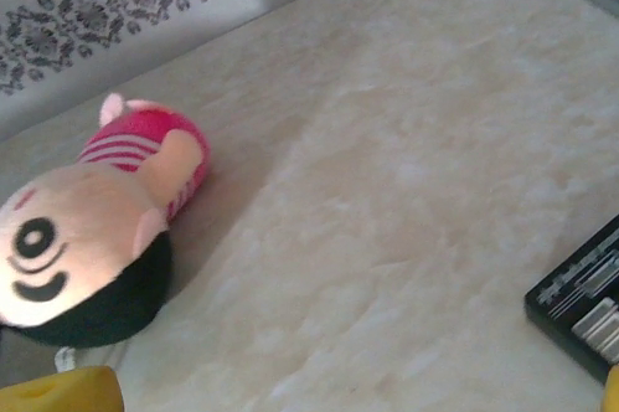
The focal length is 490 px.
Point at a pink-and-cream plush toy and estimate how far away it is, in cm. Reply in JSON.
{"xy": [68, 269], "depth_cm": 23.3}
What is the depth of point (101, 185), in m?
0.267
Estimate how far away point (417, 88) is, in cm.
36.8
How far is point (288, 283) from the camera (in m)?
0.286
